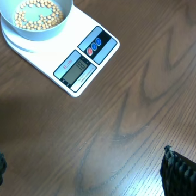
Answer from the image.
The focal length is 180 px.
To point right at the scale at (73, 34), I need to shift 2.1 centimeters to the left and 3.2 centimeters up.
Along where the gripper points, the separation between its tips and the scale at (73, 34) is 29.6 centimeters.
